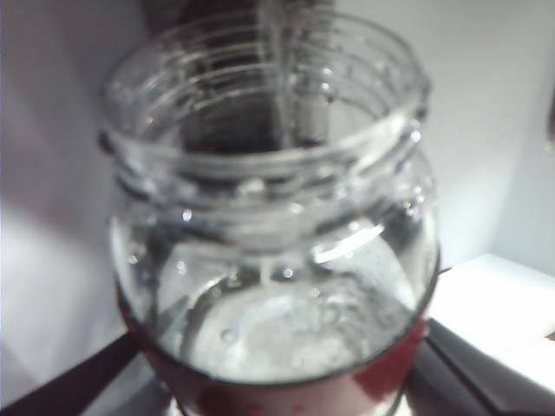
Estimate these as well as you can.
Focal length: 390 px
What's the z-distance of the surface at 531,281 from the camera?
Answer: I'd estimate 0.237 m.
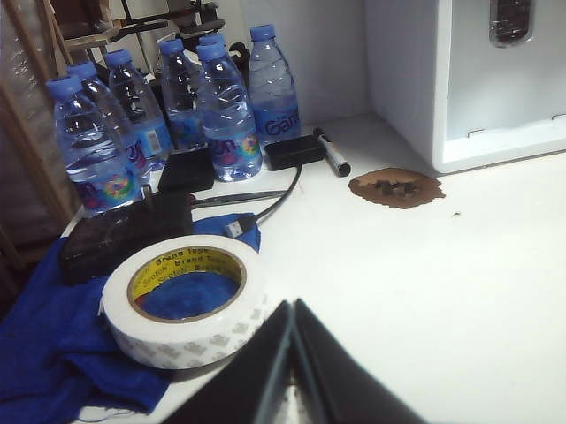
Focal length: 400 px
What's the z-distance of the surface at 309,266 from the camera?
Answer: I'd estimate 0.364 m.
